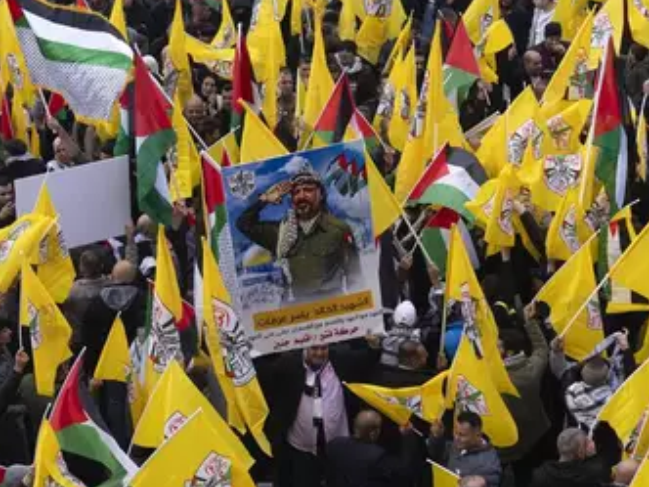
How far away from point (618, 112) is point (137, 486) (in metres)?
5.61

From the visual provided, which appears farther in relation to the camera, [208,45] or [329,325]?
[208,45]

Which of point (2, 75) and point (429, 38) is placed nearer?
point (2, 75)

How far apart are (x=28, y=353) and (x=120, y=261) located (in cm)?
144

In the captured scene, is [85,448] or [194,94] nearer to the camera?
[85,448]

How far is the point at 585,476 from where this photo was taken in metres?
11.0

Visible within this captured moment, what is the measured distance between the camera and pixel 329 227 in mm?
12413

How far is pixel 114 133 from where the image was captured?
1573cm

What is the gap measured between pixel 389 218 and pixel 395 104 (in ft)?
10.1

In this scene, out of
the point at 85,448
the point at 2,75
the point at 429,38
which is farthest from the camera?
the point at 429,38

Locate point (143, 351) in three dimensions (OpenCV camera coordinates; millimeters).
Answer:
(-1107, 658, 12096)

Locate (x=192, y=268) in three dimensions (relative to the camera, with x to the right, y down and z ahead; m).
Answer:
(-0.96, 0.19, 14.45)

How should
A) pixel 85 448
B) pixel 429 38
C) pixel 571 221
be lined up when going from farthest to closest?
pixel 429 38 > pixel 571 221 > pixel 85 448

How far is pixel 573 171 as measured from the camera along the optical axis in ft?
46.1

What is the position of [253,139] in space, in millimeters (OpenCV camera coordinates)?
(-500, -726, 13883)

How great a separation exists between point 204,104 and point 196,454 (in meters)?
6.84

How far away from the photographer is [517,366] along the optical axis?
12.0 meters

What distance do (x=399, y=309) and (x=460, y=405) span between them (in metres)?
1.24

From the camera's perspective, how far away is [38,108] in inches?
659

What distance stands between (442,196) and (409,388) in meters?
2.58

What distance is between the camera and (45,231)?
13.1 metres

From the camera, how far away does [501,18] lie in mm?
18640

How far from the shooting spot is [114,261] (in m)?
14.5
